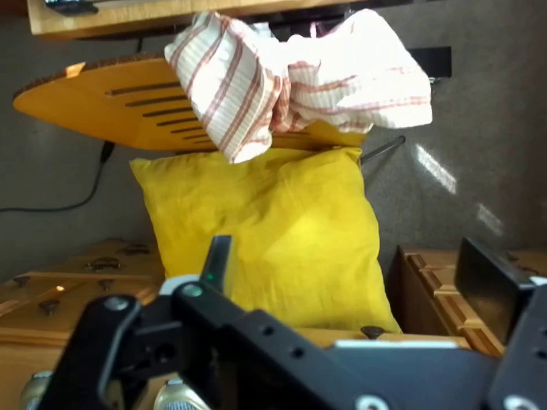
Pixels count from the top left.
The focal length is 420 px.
Question: How far does the yellow pillow @ (284, 228) lie from the point of view of this shot?
A: 11 inches
B: 17 inches
C: 26 inches
D: 41 inches
Answer: C: 26 inches

Question: Q: distance between the yellow pillow @ (284, 228) and the cloth-draped chair @ (125, 102)?
A: 5 inches
B: 18 inches
C: 12 inches
D: 8 inches
Answer: C: 12 inches

Question: Find the depth of the cloth-draped chair @ (125, 102).
A: 30 inches
B: 13 inches
C: 20 inches
D: 46 inches
Answer: C: 20 inches

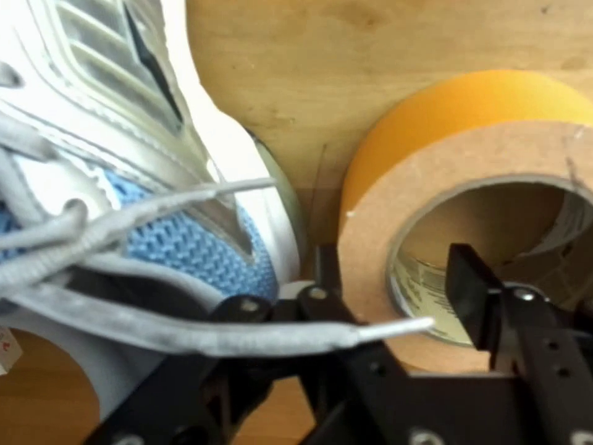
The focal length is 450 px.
Question: How far does pixel (3, 34) lie from the point of view of this shot?
A: 2 inches
B: 4 inches
Answer: B: 4 inches

Question: Q: distance between pixel (492, 54) and the shoe @ (189, 247)?
A: 3 inches
B: 5 inches
C: 10 inches
D: 20 inches
Answer: B: 5 inches

Question: Find the depth of the shoe @ (189, 247).
A: 1 inch
B: 3 inches
C: 5 inches
D: 2 inches
Answer: C: 5 inches

